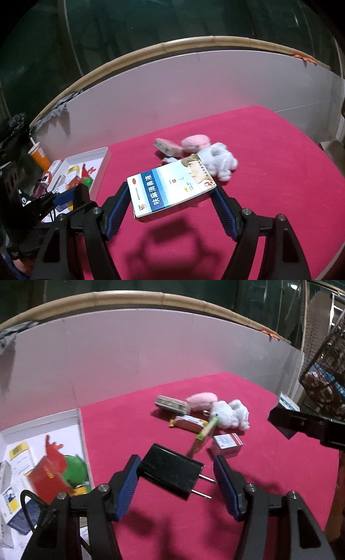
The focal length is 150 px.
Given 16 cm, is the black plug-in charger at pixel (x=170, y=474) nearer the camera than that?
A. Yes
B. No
A. Yes
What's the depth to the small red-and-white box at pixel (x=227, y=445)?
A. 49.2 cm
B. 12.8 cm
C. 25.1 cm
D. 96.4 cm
C. 25.1 cm
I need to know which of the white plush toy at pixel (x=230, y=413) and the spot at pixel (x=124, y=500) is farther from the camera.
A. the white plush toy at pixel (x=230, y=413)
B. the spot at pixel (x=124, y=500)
A. the white plush toy at pixel (x=230, y=413)
